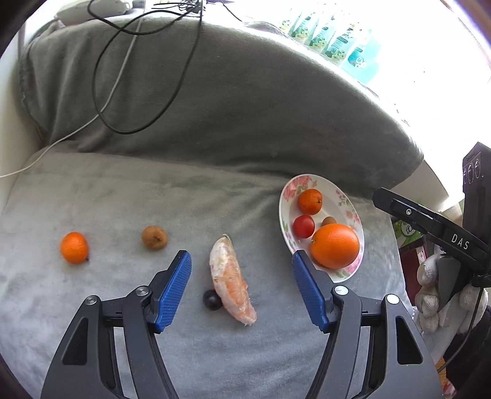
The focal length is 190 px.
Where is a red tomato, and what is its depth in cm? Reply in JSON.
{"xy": [304, 225], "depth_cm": 25.4}
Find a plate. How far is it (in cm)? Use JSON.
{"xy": [336, 205], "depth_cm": 31.5}
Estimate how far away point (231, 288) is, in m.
0.175
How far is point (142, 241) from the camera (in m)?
0.195
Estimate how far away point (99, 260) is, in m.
0.163
